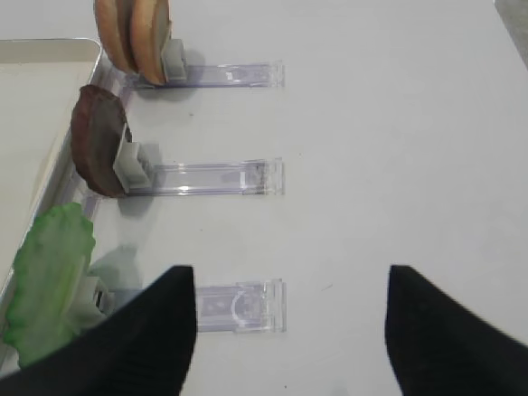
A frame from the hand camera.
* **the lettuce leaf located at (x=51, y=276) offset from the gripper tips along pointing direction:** 5.1 inches
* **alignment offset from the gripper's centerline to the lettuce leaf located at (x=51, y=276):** left by 5.7 inches and down by 2.8 inches
